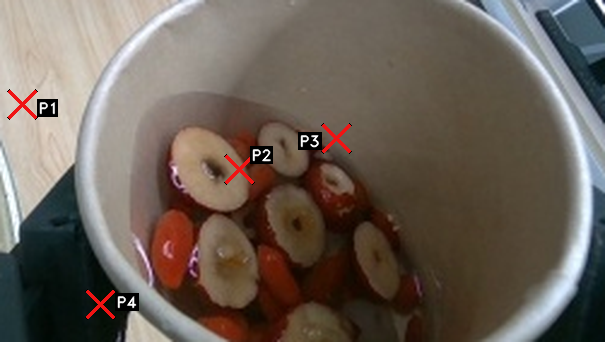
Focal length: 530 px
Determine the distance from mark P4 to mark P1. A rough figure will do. 332 mm
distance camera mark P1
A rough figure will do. 353 mm
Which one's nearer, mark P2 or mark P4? mark P4
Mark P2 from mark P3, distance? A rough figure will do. 33 mm
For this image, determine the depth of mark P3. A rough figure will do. 134 mm
